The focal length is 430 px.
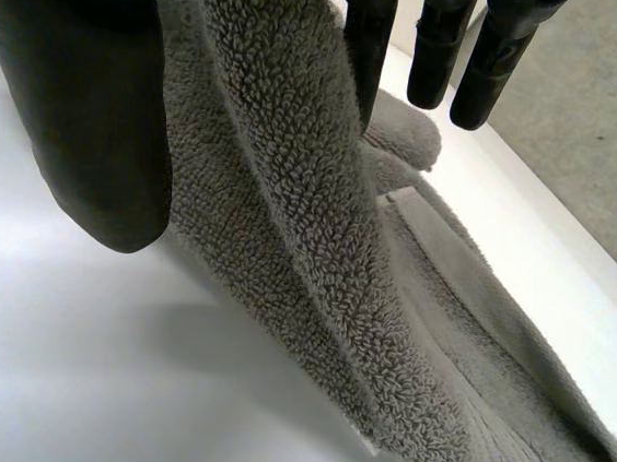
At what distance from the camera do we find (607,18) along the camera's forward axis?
0.657 meters

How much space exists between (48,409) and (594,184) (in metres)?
0.725

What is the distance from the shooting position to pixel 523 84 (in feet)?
2.472

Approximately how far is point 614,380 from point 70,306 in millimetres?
389

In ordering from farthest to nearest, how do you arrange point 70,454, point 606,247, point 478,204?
point 606,247, point 478,204, point 70,454

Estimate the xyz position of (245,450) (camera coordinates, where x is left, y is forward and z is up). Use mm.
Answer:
(22, 150, -76)

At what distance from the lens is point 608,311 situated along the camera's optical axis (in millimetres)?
450

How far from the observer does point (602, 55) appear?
2.149 ft

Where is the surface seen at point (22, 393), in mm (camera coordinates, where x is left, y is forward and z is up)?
(90, 134, -51)

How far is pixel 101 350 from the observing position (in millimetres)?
152

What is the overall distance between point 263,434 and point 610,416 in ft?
0.897

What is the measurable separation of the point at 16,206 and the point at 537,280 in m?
0.408

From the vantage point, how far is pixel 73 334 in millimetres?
153

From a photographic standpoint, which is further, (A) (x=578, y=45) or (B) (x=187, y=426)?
(A) (x=578, y=45)

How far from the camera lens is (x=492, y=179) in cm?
55.2

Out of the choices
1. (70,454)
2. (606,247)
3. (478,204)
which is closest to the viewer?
(70,454)

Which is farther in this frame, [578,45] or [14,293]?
[578,45]

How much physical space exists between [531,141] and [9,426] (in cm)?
78.7

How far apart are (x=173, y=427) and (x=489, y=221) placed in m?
0.379

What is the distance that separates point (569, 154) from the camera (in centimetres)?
67.4

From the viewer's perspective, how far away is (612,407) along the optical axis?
312mm

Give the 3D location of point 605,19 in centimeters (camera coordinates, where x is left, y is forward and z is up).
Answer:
(-45.8, 65.9, 32.8)

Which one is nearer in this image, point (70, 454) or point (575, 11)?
point (70, 454)
